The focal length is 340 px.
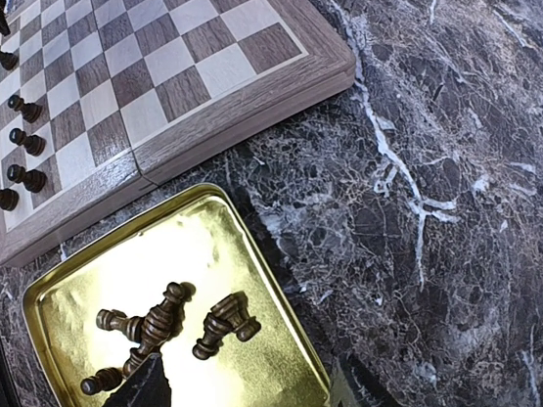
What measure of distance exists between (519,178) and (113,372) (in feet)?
0.969

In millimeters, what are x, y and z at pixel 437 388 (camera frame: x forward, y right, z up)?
(163, 101, -110)

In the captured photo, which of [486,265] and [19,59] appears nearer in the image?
[486,265]

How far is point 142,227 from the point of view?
0.656ft

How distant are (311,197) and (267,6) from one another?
129 millimetres

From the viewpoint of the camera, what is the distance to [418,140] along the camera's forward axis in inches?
7.83

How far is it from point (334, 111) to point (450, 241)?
11.0 cm

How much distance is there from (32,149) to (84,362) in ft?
0.503

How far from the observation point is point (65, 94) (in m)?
0.209

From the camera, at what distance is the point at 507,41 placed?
0.208 meters

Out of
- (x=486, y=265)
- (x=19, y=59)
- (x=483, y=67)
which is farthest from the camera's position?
(x=19, y=59)

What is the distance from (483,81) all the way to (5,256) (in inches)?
14.62

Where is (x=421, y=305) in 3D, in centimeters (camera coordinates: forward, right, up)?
(17.6, 8.8, -5.9)

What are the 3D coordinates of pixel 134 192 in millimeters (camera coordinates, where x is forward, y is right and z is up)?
(198, -86, 7)

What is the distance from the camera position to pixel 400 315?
17.7cm

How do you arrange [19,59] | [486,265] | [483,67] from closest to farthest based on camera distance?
1. [486,265]
2. [483,67]
3. [19,59]

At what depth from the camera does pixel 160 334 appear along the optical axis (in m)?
0.175

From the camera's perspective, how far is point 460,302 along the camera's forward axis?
0.173 metres

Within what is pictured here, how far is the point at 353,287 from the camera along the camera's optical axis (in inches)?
7.23

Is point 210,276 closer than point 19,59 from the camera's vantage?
Yes

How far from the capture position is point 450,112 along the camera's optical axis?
0.201 m

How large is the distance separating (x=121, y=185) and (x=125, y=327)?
0.277 ft

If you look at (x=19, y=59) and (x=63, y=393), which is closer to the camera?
(x=63, y=393)
